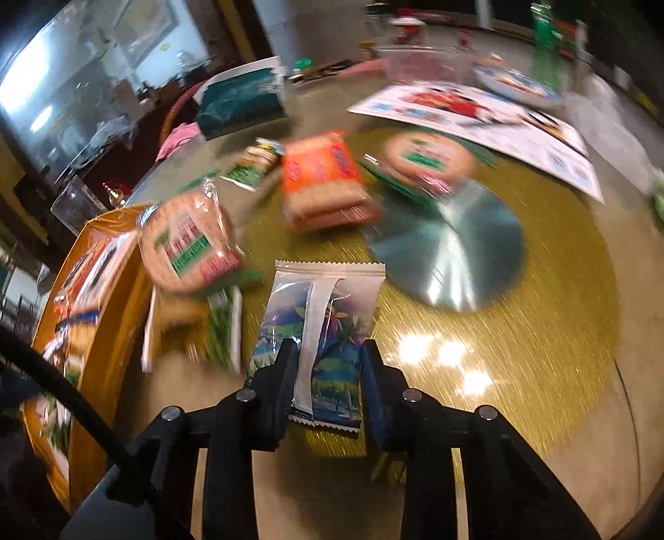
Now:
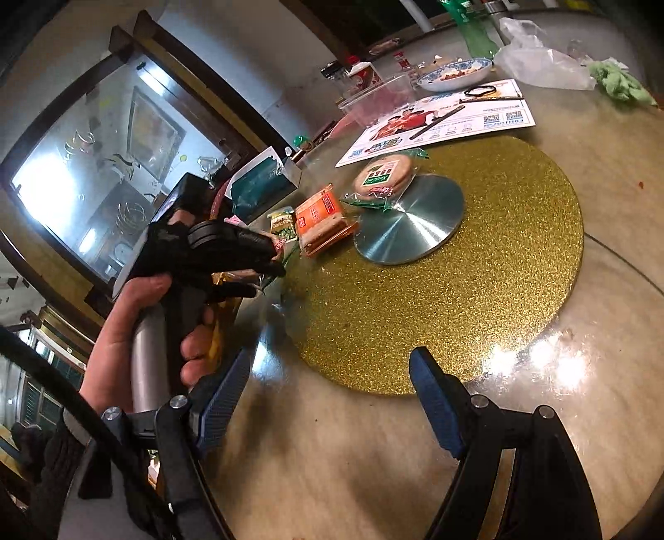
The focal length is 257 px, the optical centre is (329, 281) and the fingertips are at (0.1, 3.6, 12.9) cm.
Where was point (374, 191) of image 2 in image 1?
[419, 176]
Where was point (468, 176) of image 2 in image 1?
[536, 221]
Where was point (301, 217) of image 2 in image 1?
[294, 162]
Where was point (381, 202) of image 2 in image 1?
[423, 195]
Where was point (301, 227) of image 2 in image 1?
[292, 180]
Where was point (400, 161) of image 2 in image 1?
[460, 153]
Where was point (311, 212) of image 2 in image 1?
[311, 162]
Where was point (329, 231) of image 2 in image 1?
[338, 206]
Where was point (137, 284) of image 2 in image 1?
out of view
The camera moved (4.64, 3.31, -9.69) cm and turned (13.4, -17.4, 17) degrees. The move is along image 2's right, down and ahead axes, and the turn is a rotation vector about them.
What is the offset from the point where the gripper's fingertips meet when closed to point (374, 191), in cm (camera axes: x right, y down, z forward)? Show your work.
In image 1: (419, 176)
Lens distortion: large, but it has little effect on this depth
With the camera's turn undone = (419, 176) rotated by (-13.4, 17.4, -17) degrees = (476, 197)
Shift in x = 476 - 374 = 102 px
Pixels from centre = 476 - 329 = 147 px
Depth = (focal length * move right - pixels from centre * move ahead) / shift = (257 * 4.64 - 147 * (-9.69)) / 102 = (1192.48 - (-1424.43)) / 102 = 2616.91 / 102 = 25.7 cm
Right of the camera ≈ 4.8 cm
Down from the camera ≈ -9.4 cm
Offset = (right, down, depth) - fingertips = (4.8, -9.4, 25.7) - (0.1, 3.6, 12.9) = (4.7, -13.0, 12.8) cm
Between the fingers? no
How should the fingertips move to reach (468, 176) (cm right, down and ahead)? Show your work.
In image 1: (536, 221)
Lens distortion: too large to triangulate
Depth ≈ 20.7 cm
Right of the camera ≈ 13.4 cm
Down from the camera ≈ -10.1 cm
Offset = (right, down, depth) - fingertips = (13.4, -10.1, 20.7) - (0.1, 3.6, 12.9) = (13.3, -13.7, 7.8) cm
Between the fingers? no
